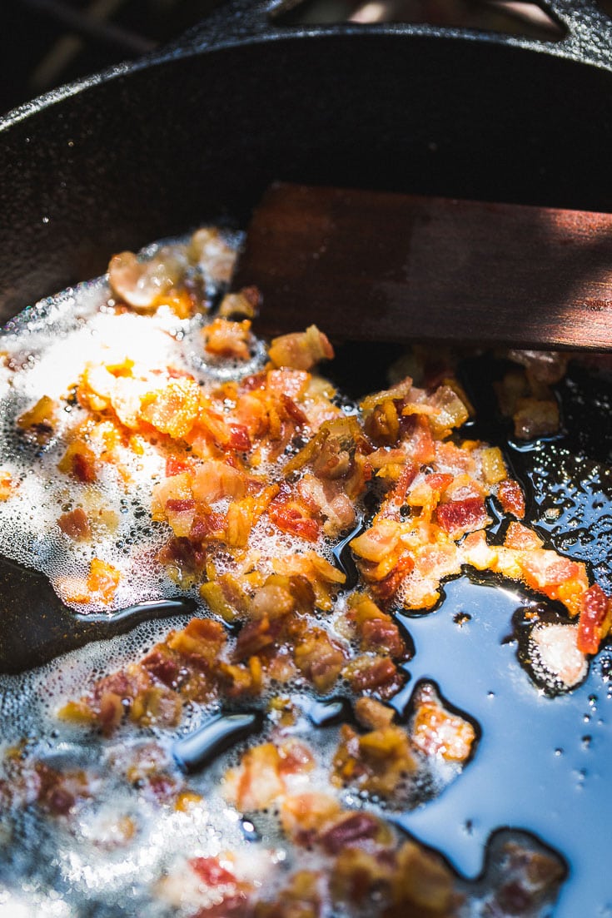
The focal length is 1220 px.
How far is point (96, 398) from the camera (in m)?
0.354
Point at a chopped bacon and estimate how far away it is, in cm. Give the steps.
Location: (440, 728)
Edge pixels: (415, 697), (465, 761)
Size in pixels = √((465 - 415)² + (761 - 697)²) = 81 px
True size ≈ 2.0 cm
Distance = focal length · true size / size in pixels = 1220 · 2.0 / 81 = 30.1 cm
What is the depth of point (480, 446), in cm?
35.2
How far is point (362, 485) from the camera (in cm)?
33.5
